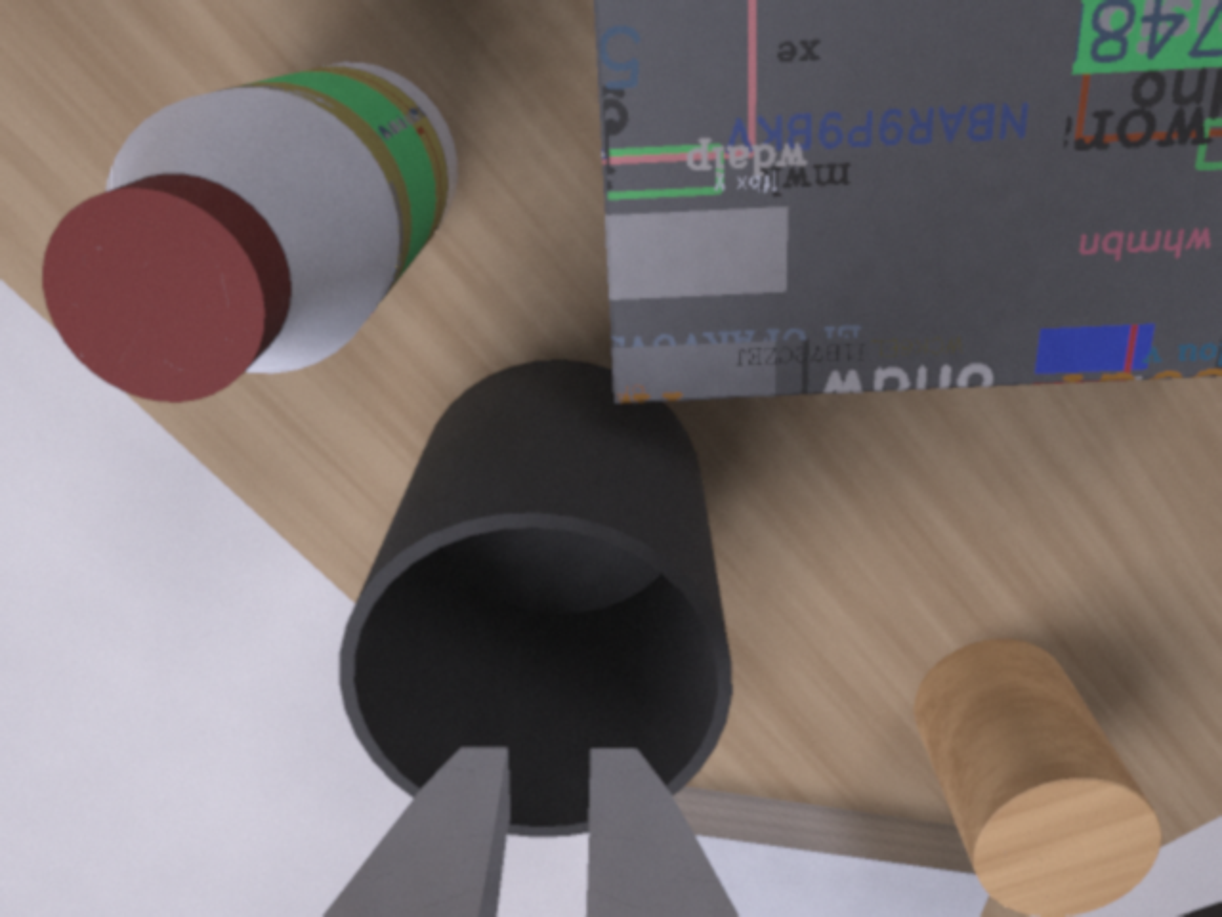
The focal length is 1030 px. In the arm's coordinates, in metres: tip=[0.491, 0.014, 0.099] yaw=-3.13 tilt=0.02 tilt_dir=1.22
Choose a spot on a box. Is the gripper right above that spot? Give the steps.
Box: pixel (909, 193)
Where the gripper would land: (576, 497)
Gap right in the image ≈ 0.067 m
Gap up in the image ≈ 0.091 m
Image right, in the arm's axes = (cos(yaw), sin(yaw)) = (cos(-3.13), sin(-3.13)) = (-1.000, -0.012)
Image up, in the arm's axes = (-sin(yaw), cos(yaw)) = (0.012, -1.000)
Move = gap right × image right + gap up × image up = 0.067 × (-1.000, -0.012) + 0.091 × (0.012, -1.000) = (-0.066, -0.092) m
Goal = tip + move = (0.491, 0.014) + (-0.066, -0.092) = (0.425, -0.078) m
Distance to move = √((-0.066)² + (-0.092)²) = 0.113 m
Lined up (within 0.02 m)? 0.113 ≥ 0.02, so no
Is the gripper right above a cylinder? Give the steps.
Cylinder: pixel (1033, 782)
Where the gripper would land: (576, 497)
Gap right in the image ≈ 0.114 m
Gap up in the image ≈ -0.049 m
Image right, in the arm's axes = (cos(yaw), sin(yaw)) = (cos(-3.13), sin(-3.13)) = (-1.000, -0.012)
Image up, in the arm's axes = (-sin(yaw), cos(yaw)) = (0.012, -1.000)
Move = gap right × image right + gap up × image up = 0.114 × (-1.000, -0.012) + (-0.049) × (0.012, -1.000) = (-0.115, 0.048) m
Goal = tip + move = (0.491, 0.014) + (-0.115, 0.048) = (0.376, 0.062) m
Distance to move = √((-0.115)² + 0.048²) = 0.125 m
Lined up (within 0.02 m)? 0.125 ≥ 0.02, so no
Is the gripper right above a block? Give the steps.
Block: pixel (831, 858)
Where the gripper would land: (576, 497)
Gap right in the image ≈ 0.078 m
Gap up in the image ≈ -0.114 m
Image right, in the arm's axes = (cos(yaw), sin(yaw)) = (cos(-3.13), sin(-3.13)) = (-1.000, -0.012)
Image up, in the arm's axes = (-sin(yaw), cos(yaw)) = (0.012, -1.000)
Move = gap right × image right + gap up × image up = 0.078 × (-1.000, -0.012) + (-0.114) × (0.012, -1.000) = (-0.079, 0.113) m
Goal = tip + move = (0.491, 0.014) + (-0.079, 0.113) = (0.412, 0.127) m
Distance to move = √((-0.079)² + 0.113²) = 0.138 m
Lined up (within 0.02 m)? 0.138 ≥ 0.02, so no
